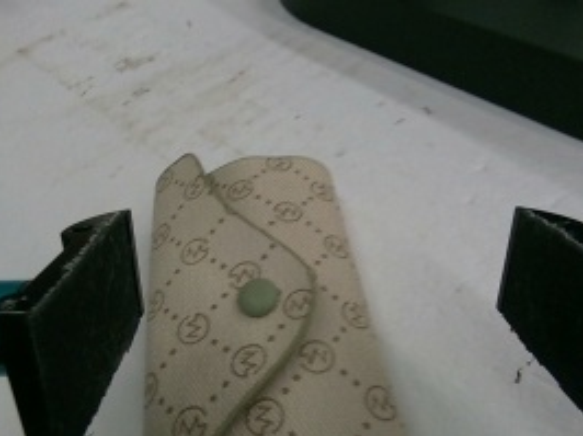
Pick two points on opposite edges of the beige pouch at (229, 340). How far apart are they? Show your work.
Physical size ≈ 5.6 cm
Opposite edges: (150, 339), (376, 343)
Size in the image = √((376 - 150)² + (343 - 339)²) = 226 px
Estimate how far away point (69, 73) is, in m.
0.255
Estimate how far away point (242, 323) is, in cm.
11.2
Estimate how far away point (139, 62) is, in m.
0.255
